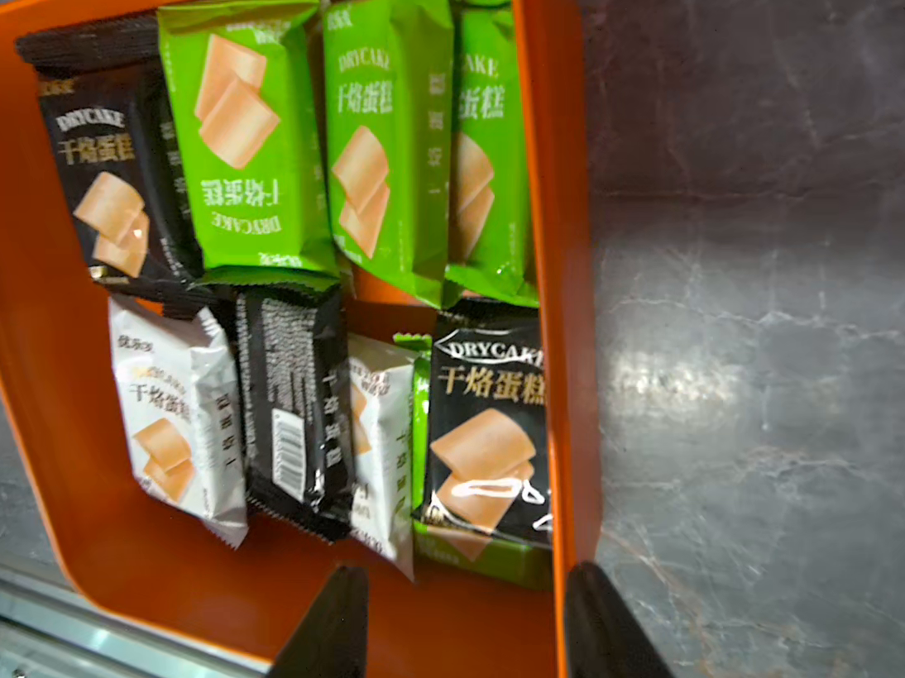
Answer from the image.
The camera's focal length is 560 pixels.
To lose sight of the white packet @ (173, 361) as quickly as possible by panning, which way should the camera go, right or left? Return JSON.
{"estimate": "right"}

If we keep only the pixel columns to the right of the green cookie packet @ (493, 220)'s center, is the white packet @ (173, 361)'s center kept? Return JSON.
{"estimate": "no"}

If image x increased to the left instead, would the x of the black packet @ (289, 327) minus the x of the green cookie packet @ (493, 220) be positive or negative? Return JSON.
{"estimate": "positive"}

